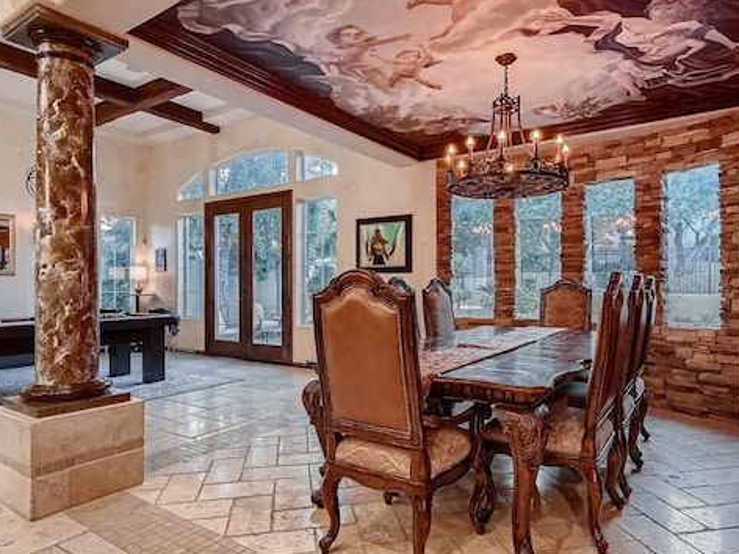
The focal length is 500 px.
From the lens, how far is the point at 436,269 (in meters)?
5.84

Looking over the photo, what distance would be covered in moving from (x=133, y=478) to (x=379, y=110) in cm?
343

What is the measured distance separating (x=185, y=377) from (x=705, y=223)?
574 cm

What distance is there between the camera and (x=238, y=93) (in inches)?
149

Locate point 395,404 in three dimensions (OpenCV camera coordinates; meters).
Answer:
(0.10, 0.50, 1.96)

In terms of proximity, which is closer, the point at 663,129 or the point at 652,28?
the point at 652,28

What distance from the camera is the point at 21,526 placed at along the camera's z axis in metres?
2.48

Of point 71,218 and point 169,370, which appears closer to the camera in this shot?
point 71,218

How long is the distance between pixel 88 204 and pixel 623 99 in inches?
161

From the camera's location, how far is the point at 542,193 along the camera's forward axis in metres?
3.49

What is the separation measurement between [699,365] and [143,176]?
28.3ft

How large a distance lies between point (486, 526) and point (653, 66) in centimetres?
329

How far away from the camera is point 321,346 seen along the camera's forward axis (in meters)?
2.11

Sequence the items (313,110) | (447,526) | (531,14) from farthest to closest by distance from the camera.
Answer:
(313,110) > (531,14) > (447,526)

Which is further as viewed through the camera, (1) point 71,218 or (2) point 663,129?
(2) point 663,129

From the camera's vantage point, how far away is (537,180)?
3140mm

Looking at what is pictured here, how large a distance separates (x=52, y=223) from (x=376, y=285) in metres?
1.90

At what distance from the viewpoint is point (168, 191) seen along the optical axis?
859 cm

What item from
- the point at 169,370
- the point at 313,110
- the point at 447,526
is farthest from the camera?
the point at 169,370

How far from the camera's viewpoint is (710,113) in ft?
13.4

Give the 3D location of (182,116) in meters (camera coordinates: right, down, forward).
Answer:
(-2.60, -2.24, 7.06)

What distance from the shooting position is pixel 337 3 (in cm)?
280

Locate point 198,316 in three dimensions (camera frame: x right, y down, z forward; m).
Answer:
(-2.77, 0.64, 8.30)
